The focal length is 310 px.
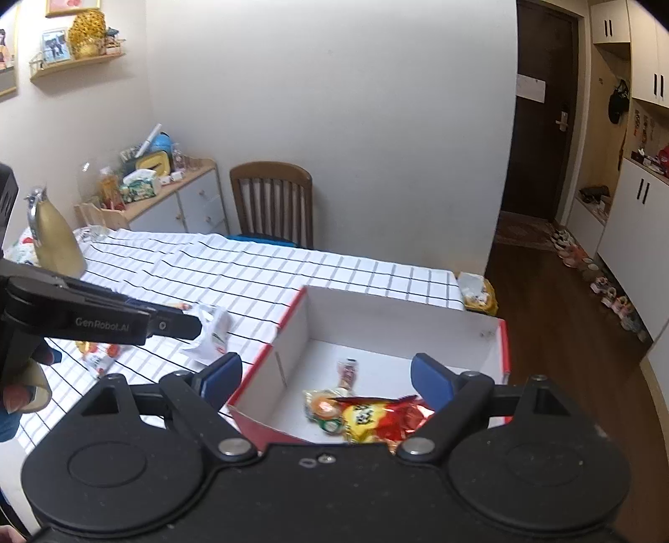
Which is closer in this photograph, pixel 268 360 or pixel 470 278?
pixel 268 360

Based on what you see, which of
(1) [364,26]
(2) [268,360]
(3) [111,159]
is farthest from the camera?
(3) [111,159]

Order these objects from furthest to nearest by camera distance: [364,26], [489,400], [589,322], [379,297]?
1. [589,322]
2. [364,26]
3. [379,297]
4. [489,400]

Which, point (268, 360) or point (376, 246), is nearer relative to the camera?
point (268, 360)

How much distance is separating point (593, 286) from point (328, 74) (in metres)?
2.198

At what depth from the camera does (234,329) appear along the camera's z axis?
52.5cm

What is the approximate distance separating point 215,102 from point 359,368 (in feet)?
4.354

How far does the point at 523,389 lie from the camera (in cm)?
8.1

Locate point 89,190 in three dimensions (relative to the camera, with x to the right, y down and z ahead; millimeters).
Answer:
(-923, -365, 899)

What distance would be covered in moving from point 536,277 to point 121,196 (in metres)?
2.465

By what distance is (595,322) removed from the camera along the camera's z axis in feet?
4.749

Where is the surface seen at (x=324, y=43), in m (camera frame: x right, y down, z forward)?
(-0.015, -0.935, 0.942)

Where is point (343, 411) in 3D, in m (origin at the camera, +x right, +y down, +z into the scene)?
(0.018, 0.151, 0.352)

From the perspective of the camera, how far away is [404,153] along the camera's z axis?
1.145 meters

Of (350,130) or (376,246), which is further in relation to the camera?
(376,246)

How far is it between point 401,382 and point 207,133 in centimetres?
139.8

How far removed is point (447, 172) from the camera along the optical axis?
114.4 cm

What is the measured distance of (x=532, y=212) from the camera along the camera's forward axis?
8.248 feet

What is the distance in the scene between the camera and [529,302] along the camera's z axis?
1.654 m

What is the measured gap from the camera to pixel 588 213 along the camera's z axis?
1.886 metres

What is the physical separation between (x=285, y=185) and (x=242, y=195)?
24.5cm

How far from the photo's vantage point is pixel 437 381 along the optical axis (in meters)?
0.106

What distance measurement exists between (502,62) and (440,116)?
35.7 centimetres
